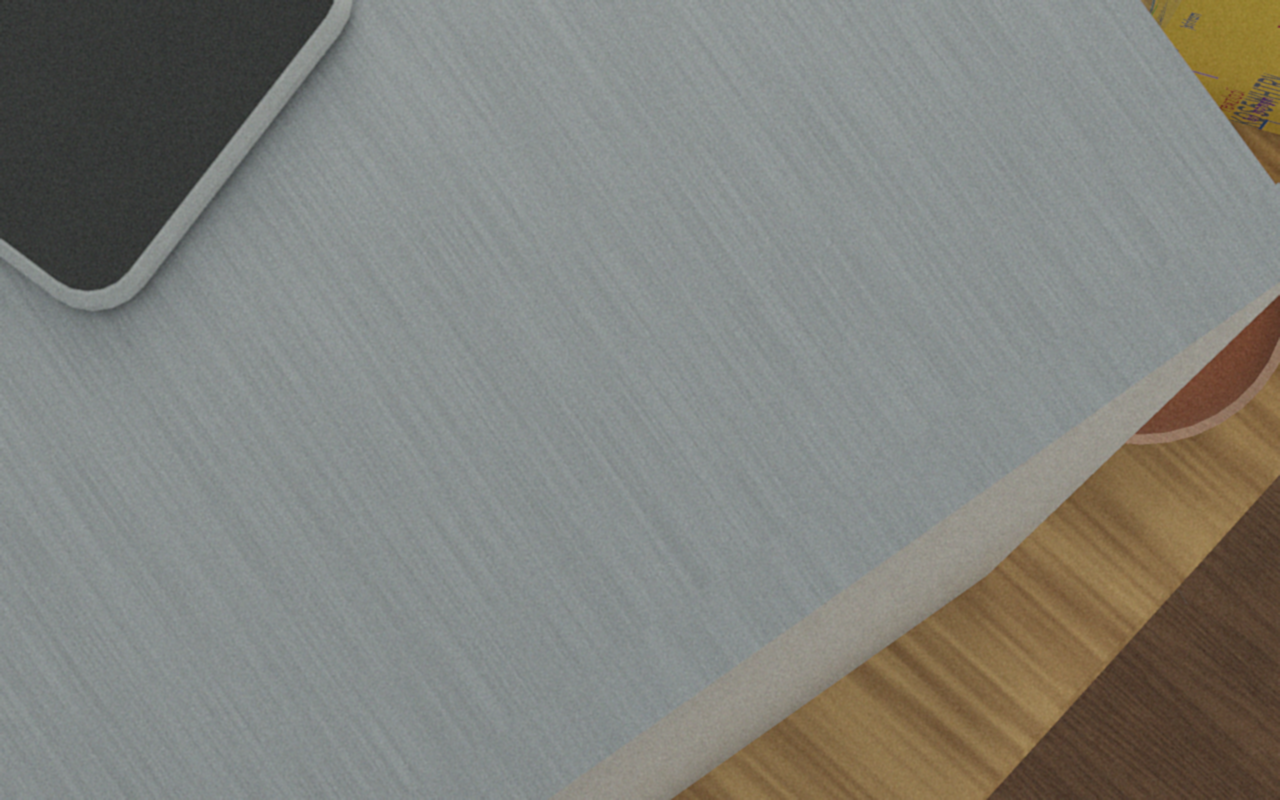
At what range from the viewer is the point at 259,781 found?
25.23 inches

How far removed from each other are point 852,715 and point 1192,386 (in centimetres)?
14.7

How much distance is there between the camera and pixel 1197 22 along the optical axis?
3.963 ft

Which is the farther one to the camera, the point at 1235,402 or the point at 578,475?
the point at 1235,402

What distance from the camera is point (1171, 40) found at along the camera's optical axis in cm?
123.8

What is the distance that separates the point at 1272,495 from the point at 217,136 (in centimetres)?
151.6

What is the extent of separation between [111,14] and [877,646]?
1.967 ft

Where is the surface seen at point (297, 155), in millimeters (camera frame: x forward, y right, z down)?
(652, -53, -38)

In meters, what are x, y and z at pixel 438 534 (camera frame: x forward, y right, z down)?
(0.645, -0.031, 0.021)

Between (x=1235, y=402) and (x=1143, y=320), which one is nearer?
(x=1143, y=320)

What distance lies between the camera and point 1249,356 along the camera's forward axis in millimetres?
1291

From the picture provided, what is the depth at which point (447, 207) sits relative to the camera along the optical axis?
651 millimetres

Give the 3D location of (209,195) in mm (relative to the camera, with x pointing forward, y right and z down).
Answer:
(647, -67, -32)

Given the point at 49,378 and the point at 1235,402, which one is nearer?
the point at 49,378

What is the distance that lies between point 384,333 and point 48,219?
54 mm

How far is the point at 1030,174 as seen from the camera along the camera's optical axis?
0.652m

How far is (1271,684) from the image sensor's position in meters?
2.097

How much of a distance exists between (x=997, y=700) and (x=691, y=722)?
56.3cm

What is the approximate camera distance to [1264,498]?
2.108 meters

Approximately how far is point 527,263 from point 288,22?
0.052 m

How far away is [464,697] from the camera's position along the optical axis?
642mm
